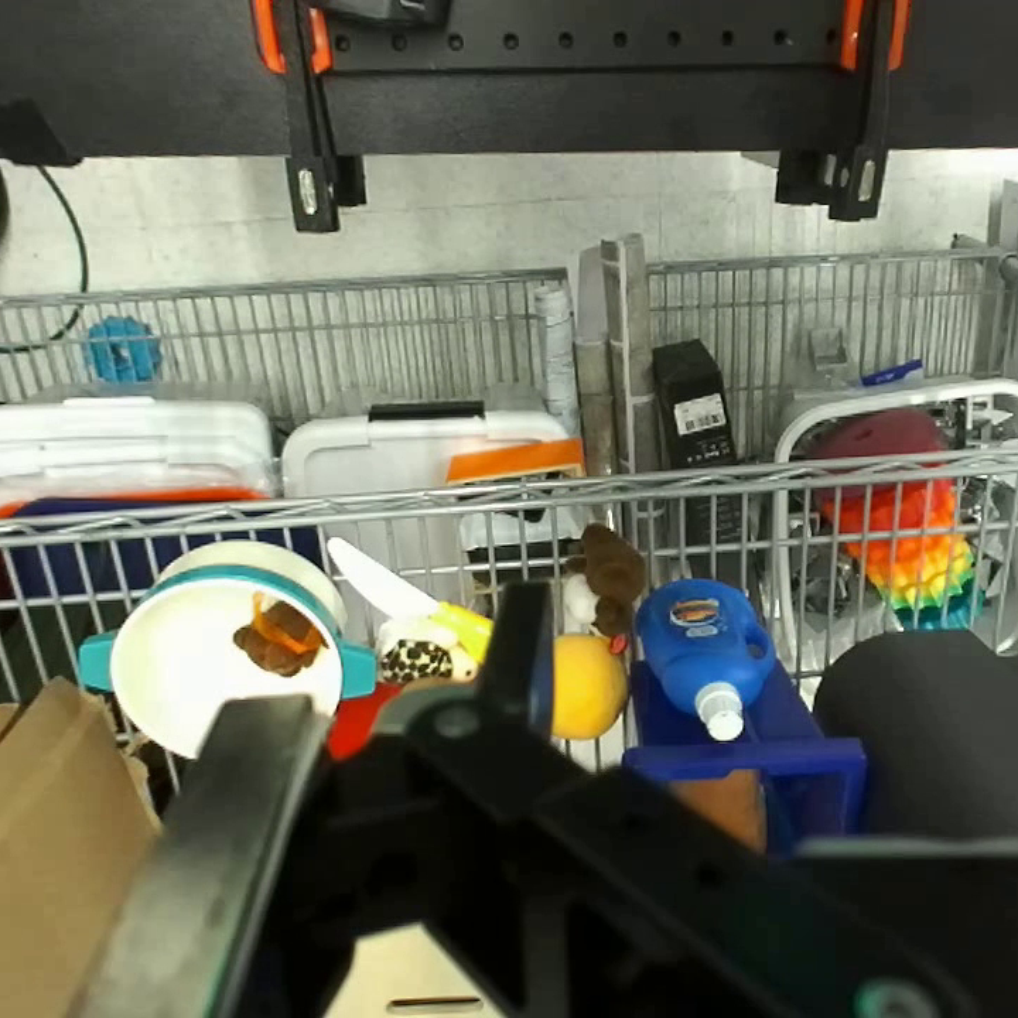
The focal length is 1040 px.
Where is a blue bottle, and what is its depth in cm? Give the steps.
Pixel: (707, 648)
Edges: (660, 684), (761, 626)
Size in pixels = √((761 − 660)² + (684 − 626)²) = 116 px
Real size ≈ 7.0 cm
Distance from the camera = focal length × real size / size in pixels = 1040 × 7.0 / 116 = 62.8 cm
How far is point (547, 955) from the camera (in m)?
0.098
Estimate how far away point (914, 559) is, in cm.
105.1
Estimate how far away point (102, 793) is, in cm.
64.0
